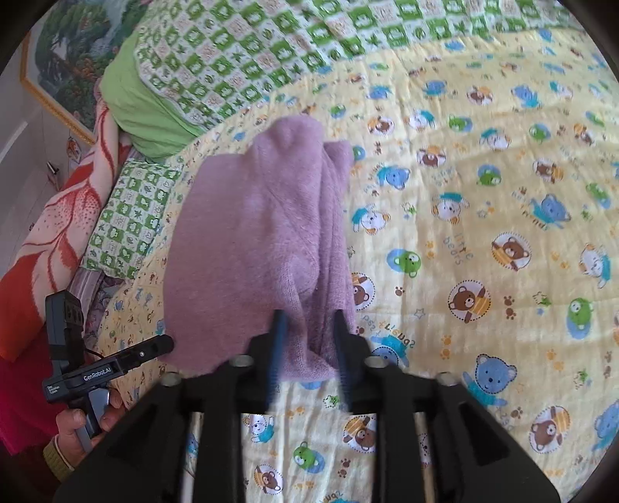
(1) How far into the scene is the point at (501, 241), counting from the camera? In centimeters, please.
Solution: 13.1 centimetres
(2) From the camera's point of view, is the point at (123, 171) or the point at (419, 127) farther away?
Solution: The point at (123, 171)
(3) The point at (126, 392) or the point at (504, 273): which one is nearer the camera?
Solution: The point at (504, 273)
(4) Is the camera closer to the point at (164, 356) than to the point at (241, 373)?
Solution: No
